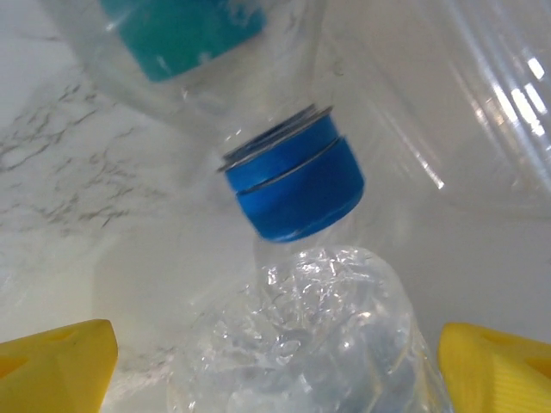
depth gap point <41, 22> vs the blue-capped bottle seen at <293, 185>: 2.2 cm.
